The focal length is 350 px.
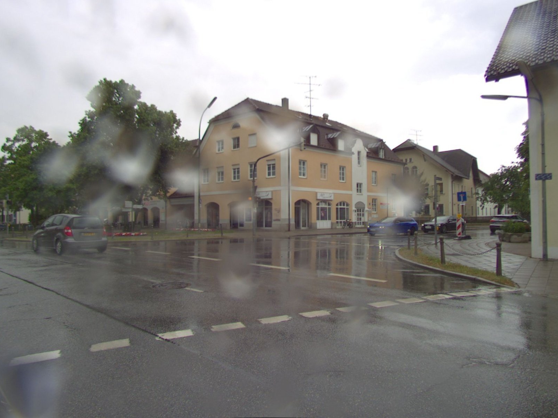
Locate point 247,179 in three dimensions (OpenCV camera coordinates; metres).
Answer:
(-3.05, -2.77, 34.18)

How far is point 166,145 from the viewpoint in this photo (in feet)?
97.2

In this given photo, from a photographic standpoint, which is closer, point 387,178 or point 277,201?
point 277,201

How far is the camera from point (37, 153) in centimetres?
4985

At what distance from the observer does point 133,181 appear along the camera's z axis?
1126 inches

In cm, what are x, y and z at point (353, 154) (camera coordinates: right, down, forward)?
(819, -579, 3822)

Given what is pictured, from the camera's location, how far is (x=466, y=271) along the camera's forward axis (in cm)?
941

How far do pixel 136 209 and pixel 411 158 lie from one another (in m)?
46.5

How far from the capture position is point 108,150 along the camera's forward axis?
93.7 ft

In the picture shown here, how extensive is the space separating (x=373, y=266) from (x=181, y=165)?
23871 mm

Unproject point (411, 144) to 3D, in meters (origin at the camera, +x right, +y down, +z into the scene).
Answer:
(22.27, -10.59, 59.02)

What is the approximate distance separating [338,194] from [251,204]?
918 cm

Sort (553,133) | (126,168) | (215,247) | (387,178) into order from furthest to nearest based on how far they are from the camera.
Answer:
(387,178) > (215,247) > (126,168) > (553,133)

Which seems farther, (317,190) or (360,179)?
(360,179)

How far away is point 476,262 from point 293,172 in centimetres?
2199

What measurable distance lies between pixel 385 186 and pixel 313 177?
12.8 metres

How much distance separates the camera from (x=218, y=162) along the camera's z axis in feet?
120

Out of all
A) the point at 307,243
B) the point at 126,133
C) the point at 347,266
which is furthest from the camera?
the point at 347,266

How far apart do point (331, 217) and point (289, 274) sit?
780 cm

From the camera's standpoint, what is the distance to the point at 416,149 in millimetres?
57887

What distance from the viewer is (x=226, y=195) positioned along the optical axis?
35.8 metres

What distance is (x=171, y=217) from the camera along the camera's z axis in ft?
139

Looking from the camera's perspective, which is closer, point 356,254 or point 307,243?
point 307,243
